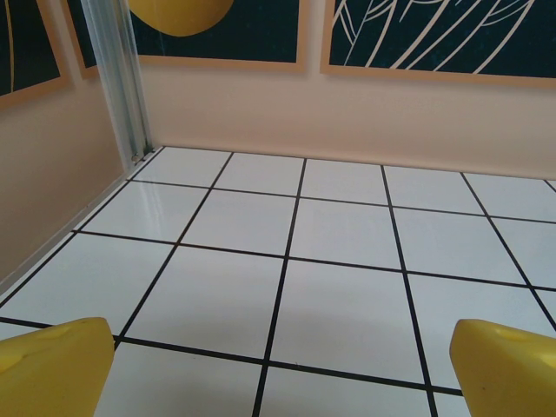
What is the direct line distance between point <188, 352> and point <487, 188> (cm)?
around 38 centimetres
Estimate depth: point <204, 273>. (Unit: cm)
around 28 centimetres
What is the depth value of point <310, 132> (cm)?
around 48 centimetres
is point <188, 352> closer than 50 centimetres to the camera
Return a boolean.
true
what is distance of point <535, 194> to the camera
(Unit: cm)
around 40 centimetres
